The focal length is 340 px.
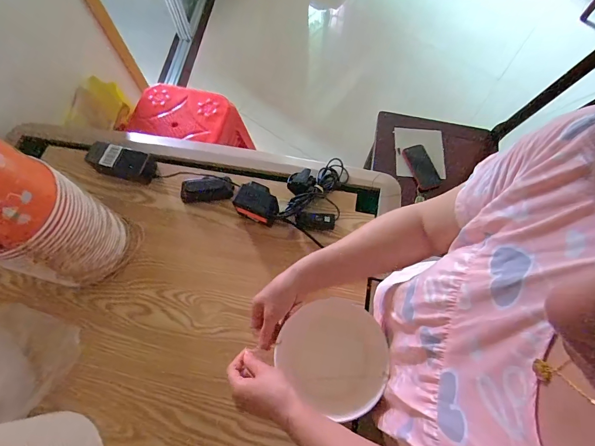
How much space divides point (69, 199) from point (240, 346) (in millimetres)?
371

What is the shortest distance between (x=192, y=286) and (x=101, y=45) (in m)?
1.086

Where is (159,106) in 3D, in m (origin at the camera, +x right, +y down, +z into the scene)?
(-0.418, -0.354, 1.038)

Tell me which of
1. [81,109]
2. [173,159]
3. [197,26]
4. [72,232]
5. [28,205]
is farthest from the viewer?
[197,26]

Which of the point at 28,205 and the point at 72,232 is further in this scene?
the point at 72,232

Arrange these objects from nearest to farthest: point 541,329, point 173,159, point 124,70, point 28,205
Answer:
point 541,329 < point 28,205 < point 173,159 < point 124,70

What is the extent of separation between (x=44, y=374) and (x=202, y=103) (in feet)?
2.544

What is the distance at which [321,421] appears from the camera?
1.368 feet

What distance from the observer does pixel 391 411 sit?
17.28 inches

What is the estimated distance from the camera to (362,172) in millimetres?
753

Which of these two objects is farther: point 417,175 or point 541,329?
point 417,175

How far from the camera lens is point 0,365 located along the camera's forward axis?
568 mm

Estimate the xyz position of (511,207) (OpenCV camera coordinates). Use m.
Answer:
(0.182, -0.013, 0.286)

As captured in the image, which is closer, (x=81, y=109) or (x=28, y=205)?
(x=28, y=205)

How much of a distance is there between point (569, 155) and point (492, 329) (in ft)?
0.487

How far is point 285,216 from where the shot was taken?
675mm

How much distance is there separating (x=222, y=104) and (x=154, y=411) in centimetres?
83.6

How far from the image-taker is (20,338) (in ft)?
1.958

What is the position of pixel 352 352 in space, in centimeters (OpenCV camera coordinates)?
(9.3, 22.0, 57.4)

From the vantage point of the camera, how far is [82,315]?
0.636 meters

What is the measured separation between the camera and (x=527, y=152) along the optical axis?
0.283m

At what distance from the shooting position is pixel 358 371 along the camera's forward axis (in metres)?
0.567

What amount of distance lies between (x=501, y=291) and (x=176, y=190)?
634mm
